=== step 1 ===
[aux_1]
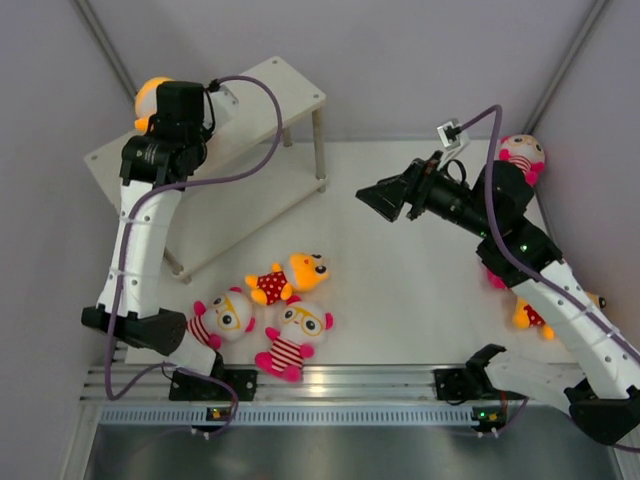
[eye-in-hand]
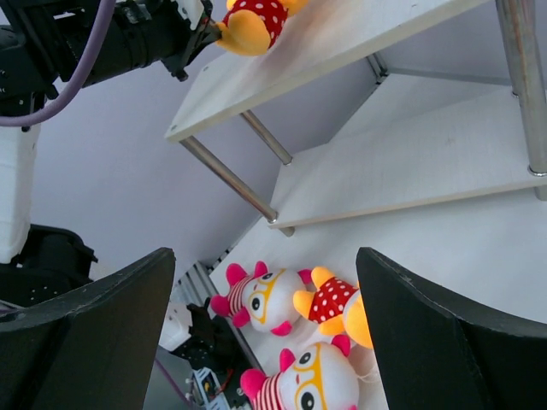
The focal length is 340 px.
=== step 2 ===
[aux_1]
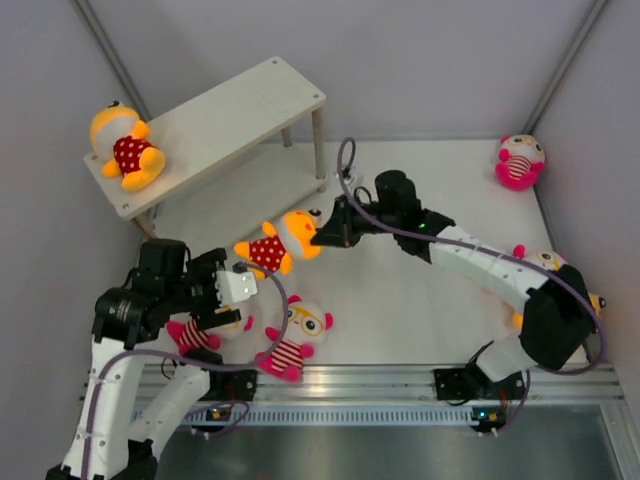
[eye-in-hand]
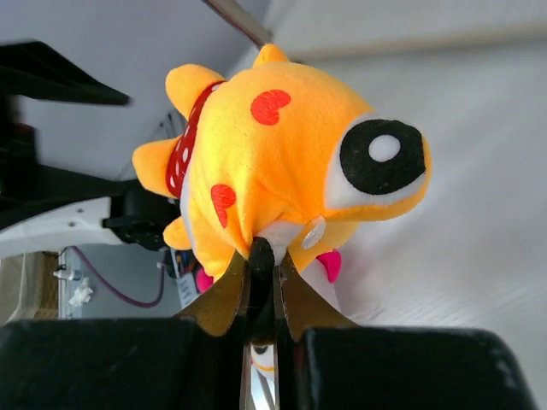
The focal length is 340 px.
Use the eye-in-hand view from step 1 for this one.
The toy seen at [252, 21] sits 40.2 centimeters from the camera.
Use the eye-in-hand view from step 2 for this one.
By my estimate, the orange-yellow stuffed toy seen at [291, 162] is 12.1 centimeters from the camera.
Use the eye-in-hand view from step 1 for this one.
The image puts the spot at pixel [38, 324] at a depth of 6.6 centimeters.
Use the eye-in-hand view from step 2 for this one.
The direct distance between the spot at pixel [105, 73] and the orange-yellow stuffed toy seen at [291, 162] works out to 60.1 centimeters.
